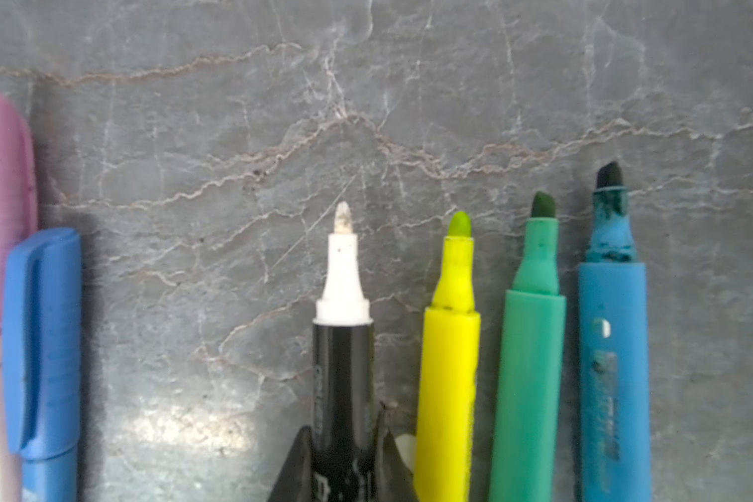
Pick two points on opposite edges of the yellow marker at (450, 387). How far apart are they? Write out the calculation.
Real size ≈ 1.4 cm
Endpoints: (420, 385), (475, 389)
Size in the image = √((475 − 420)² + (389 − 385)²) = 55 px
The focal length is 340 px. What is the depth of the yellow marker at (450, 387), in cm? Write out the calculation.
Distance = focal length × real size / size in the image = 340 × 1.4 / 55 = 8.7 cm
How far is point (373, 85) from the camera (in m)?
0.10
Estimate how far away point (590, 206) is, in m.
0.10
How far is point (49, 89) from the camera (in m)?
0.10
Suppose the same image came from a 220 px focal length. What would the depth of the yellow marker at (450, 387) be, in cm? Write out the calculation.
Distance = focal length × real size / size in the image = 220 × 1.4 / 55 = 5.6 cm
